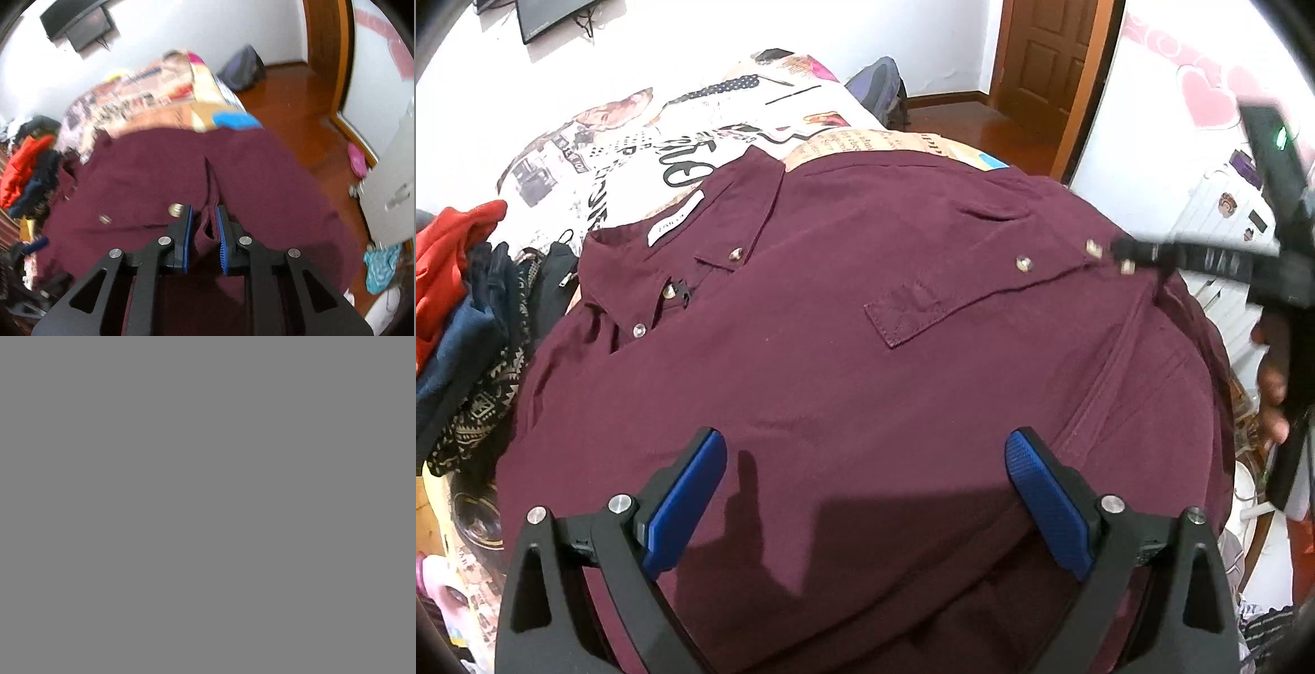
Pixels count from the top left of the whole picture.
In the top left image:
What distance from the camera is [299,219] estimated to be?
124 millimetres

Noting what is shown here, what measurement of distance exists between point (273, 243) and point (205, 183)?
0.085 metres

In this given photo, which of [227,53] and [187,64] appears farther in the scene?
[227,53]

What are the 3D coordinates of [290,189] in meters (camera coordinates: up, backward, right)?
(-0.019, -0.149, 0.093)

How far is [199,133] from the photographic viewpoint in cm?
22.5

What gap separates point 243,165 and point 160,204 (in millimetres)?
97

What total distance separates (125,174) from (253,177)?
0.491 feet

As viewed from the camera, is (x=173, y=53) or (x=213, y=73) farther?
(x=213, y=73)

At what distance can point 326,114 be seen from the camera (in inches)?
33.88

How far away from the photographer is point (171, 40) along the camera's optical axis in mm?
1014

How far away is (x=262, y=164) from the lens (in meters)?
0.172

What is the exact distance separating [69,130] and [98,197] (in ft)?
2.093

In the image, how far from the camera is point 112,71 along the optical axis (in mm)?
1073

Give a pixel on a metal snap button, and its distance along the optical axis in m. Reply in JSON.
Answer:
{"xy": [175, 209], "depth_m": 0.139}

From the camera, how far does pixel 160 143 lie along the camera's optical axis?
21.6 centimetres

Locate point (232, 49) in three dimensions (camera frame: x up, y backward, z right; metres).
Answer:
(1.170, -1.190, 0.293)

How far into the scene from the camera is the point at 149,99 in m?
0.510

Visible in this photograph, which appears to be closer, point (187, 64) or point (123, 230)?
point (123, 230)

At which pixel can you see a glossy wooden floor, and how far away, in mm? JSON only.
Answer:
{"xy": [297, 108], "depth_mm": 961}
